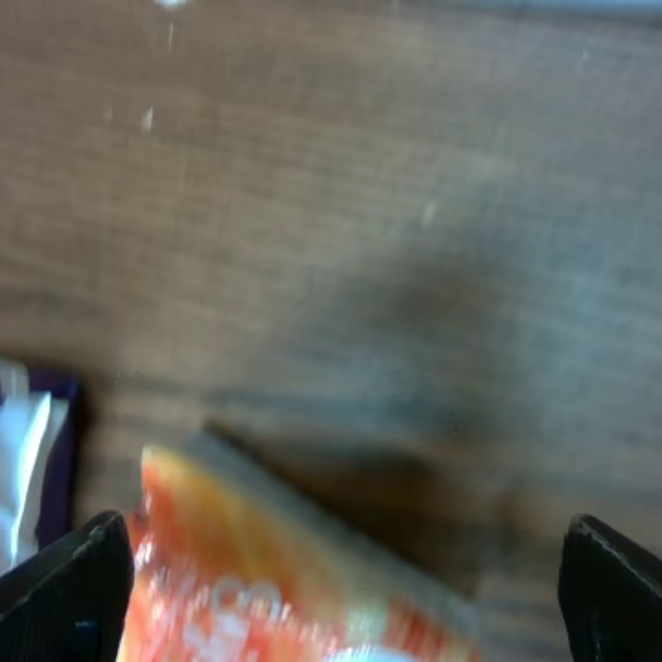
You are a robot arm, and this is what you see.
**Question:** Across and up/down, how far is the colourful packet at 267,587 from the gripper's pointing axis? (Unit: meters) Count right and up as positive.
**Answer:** (-0.014, -0.021)

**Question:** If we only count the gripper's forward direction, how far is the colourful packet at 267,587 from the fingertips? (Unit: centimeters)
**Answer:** 1.1

